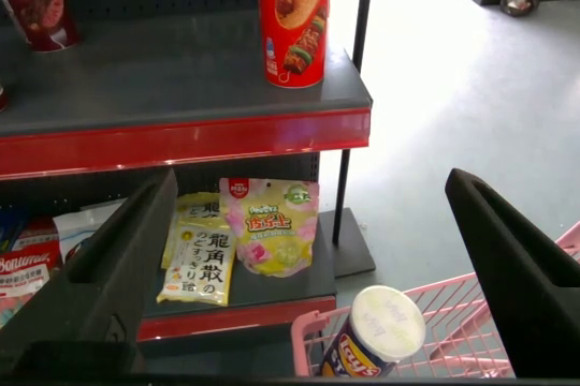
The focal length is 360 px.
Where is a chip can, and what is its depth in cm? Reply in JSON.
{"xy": [294, 28], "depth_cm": 32.3}
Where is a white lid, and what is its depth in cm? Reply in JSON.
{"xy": [387, 321], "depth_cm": 31.7}
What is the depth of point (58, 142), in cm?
32.9
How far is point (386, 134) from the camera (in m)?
1.90
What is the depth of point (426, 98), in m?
2.14
